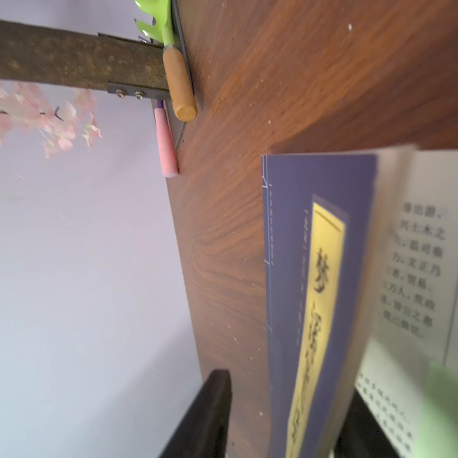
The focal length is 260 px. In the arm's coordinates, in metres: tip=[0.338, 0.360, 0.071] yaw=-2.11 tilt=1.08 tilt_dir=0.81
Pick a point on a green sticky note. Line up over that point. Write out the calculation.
Green sticky note: pixel (447, 408)
Spot straight below the gripper: (305, 359)
Offset right in the image: about 0.036 m
Offset up in the image: about -0.004 m
Image right, in the arm's axes = (cos(yaw), sin(yaw)) = (cos(-2.11), sin(-2.11)) = (-0.513, -0.858)
Image up, in the arm's axes = (-sin(yaw), cos(yaw)) = (0.858, -0.513)
Move = offset right * image right + offset up * image up = 0.036 * (-0.513, -0.858) + (-0.004) * (0.858, -0.513) = (-0.022, -0.029) m
Target = tip + move = (0.338, 0.360) + (-0.022, -0.029) = (0.316, 0.331) m
Distance to move = sqrt((-0.022)^2 + (-0.029)^2) = 0.036 m
Already lined up (within 0.02 m)? 0.036 >= 0.02, so no
